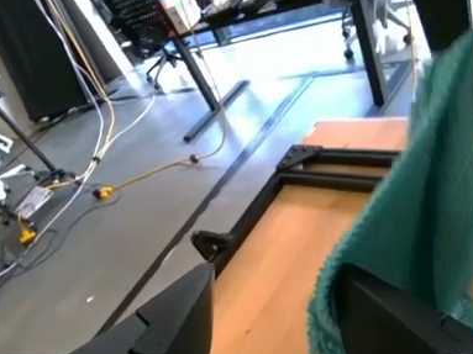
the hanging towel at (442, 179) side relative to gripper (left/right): right
